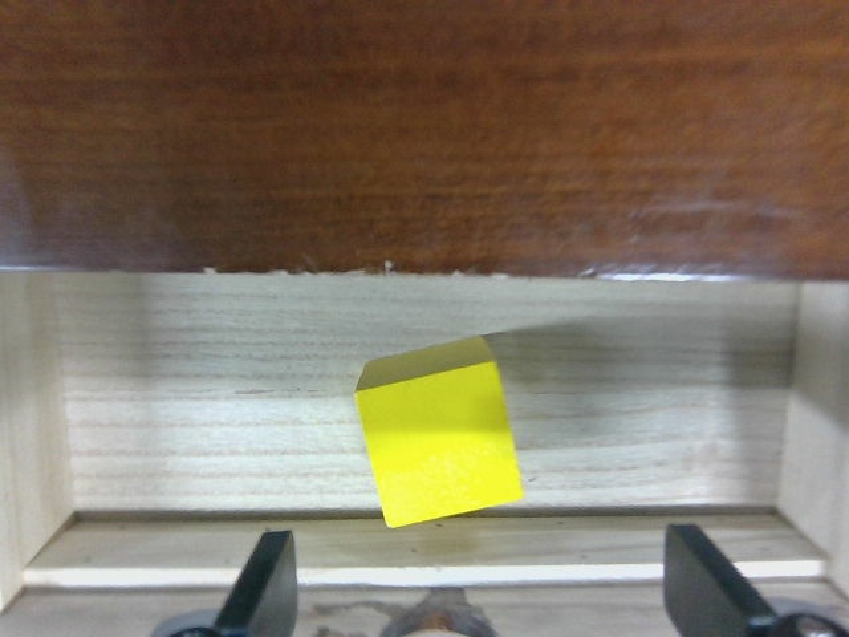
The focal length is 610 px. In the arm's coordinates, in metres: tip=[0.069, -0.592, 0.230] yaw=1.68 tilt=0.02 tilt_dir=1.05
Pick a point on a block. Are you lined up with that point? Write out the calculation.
Block: pixel (431, 408)
Spot straight below the gripper: (460, 463)
Error right in the picture ≈ -0.010 m
Error up in the picture ≈ 0.021 m
Picture right, in the arm's axes = (cos(yaw), sin(yaw)) = (cos(1.68), sin(1.68)) = (-0.109, 0.994)
Picture up, in the arm's axes = (-sin(yaw), cos(yaw)) = (-0.994, -0.109)
Move = error right × picture right + error up × picture up = -0.010 × (-0.109, 0.994) + 0.021 × (-0.994, -0.109) = (-0.020, -0.012) m
Goal = tip + move = (0.069, -0.592) + (-0.020, -0.012) = (0.049, -0.604) m
Length of the move = √((-0.020)² + (-0.012)²) = 0.023 m
Lined up (within 0.02 m)? 0.023 ≥ 0.02, so no
